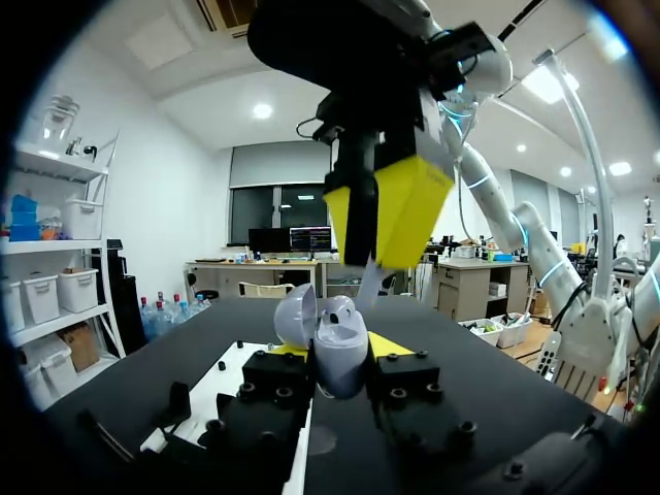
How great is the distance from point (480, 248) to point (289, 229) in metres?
2.54

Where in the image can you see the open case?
(333, 351)

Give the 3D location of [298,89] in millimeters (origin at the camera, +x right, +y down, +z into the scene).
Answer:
(-402, -1584, 1654)

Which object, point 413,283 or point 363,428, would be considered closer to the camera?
point 363,428

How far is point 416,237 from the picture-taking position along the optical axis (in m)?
0.07

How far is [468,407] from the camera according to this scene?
0.17 metres

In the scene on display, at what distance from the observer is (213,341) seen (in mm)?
350

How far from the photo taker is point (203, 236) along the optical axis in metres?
2.71

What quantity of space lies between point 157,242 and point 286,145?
2260 millimetres

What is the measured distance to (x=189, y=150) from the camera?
6.919 ft

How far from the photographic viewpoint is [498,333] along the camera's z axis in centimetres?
126.0

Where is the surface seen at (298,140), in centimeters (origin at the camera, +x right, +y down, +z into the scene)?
(-62.3, -167.5, 293.3)

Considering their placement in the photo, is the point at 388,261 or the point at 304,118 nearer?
the point at 388,261

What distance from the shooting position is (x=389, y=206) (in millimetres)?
70

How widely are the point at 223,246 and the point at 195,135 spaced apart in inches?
67.08

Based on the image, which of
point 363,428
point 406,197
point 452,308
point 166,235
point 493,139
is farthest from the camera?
point 493,139

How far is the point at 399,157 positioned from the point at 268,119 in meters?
2.79

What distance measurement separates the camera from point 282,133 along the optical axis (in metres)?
2.61

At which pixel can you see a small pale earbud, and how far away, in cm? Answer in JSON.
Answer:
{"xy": [368, 289], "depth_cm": 8.6}
